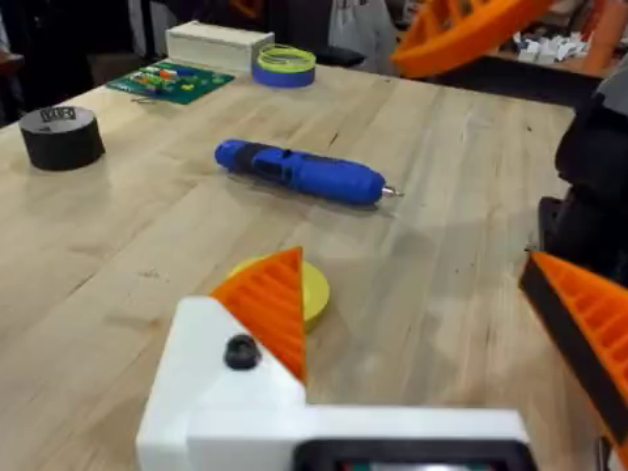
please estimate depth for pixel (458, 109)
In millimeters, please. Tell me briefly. The picture puts pixel (458, 109) at a depth of 830mm.
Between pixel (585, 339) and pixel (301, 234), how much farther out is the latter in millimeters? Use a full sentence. How much farther pixel (301, 234) is than pixel (585, 339) from the camera: 329mm.
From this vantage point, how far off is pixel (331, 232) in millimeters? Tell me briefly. Pixel (331, 232) has a depth from the camera of 501mm.
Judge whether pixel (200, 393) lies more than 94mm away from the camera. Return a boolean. true
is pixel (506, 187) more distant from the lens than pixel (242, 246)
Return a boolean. true
